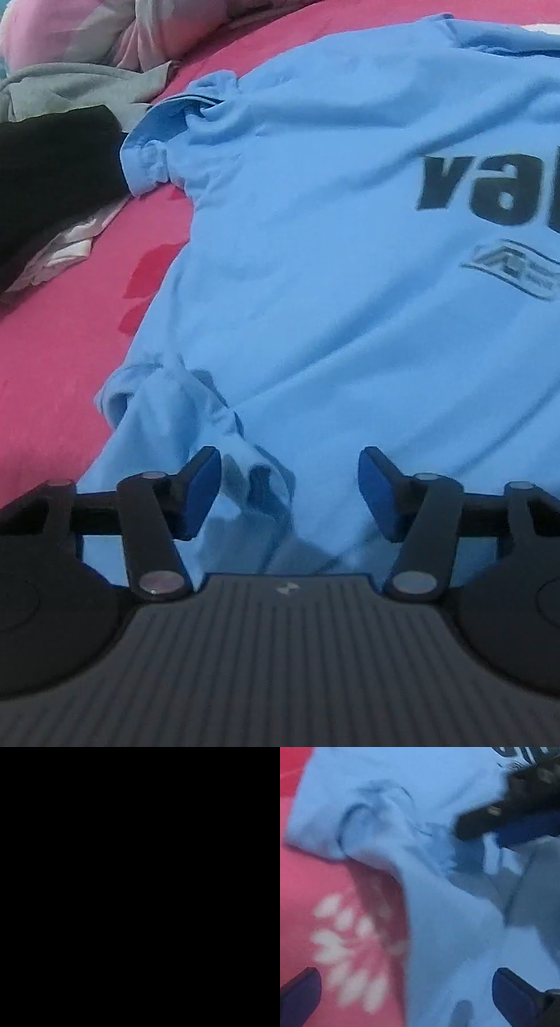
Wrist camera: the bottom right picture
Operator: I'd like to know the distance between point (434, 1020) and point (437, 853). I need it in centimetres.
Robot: Around 11.7 centimetres
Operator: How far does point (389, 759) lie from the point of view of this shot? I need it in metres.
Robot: Around 0.294 metres
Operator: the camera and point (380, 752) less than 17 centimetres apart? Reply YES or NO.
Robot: NO
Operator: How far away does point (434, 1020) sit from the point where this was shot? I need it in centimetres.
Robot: Around 18.8 centimetres
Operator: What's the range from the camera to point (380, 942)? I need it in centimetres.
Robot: Around 21.0 centimetres
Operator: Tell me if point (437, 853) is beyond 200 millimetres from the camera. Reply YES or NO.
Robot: YES
